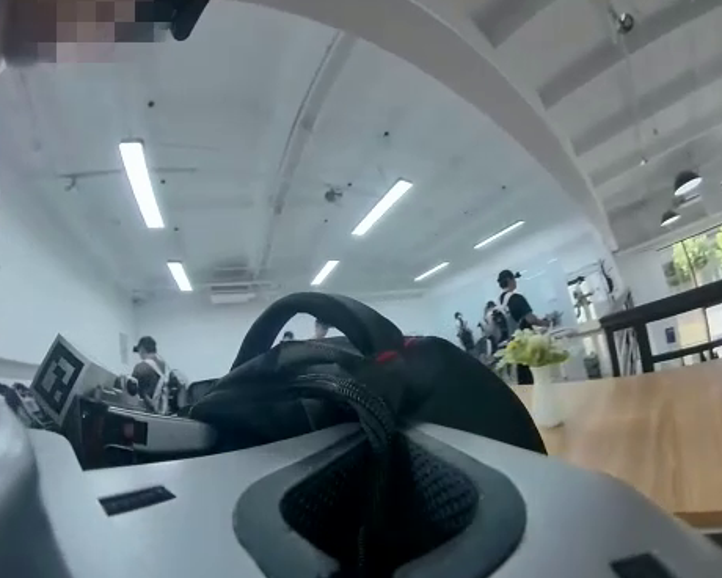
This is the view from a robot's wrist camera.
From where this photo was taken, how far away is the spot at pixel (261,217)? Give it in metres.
3.592 metres
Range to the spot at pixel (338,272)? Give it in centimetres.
644.3 centimetres
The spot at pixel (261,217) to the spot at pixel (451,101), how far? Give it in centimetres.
310.4 centimetres
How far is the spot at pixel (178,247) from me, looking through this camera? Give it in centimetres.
363.3 centimetres
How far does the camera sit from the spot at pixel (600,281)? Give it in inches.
140.6 inches
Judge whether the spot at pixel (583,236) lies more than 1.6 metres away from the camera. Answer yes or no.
Yes
